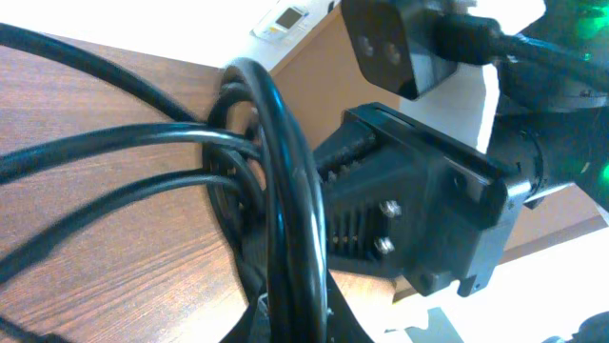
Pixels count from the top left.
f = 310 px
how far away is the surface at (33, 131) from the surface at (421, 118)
Approximately 0.455 meters.
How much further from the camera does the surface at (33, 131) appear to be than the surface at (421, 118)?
Approximately 0.218 meters.
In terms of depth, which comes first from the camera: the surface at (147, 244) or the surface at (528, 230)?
The surface at (147, 244).
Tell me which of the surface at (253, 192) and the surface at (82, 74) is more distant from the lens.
The surface at (82, 74).
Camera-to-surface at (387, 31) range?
Approximately 0.119 meters.
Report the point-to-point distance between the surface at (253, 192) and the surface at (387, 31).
Approximately 0.082 meters.
